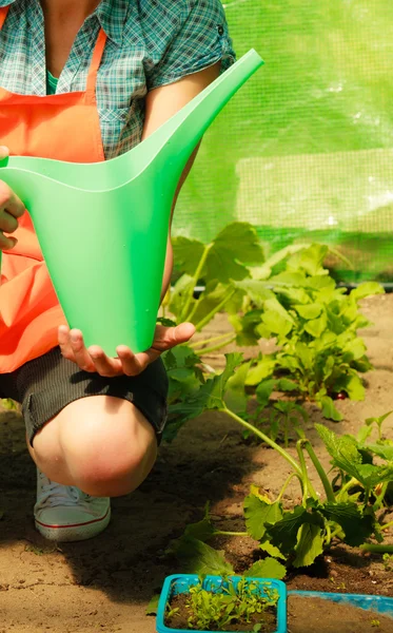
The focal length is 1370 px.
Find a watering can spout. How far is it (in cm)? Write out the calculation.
Position in the image: (198, 116)
Edge pixels: (155, 168), (256, 53)
Apparent span = sqrt((256 - 155)^2 + (168 - 53)^2) = 153 px
Actual span ≈ 16.5 cm
Depth = focal length * actual span / apparent span = 1370 * 16.5 / 153 = 147.7 cm
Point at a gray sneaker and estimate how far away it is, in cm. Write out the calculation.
Position in the image: (69, 512)
Edge pixels: (37, 500), (106, 524)
Apparent span = sqrt((106 - 37)^2 + (524 - 500)^2) = 73 px
Actual span ≈ 9.9 cm
Depth = focal length * actual span / apparent span = 1370 * 9.9 / 73 = 185.8 cm
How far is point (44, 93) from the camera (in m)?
1.797
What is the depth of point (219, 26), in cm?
184.9
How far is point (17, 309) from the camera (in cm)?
174.1
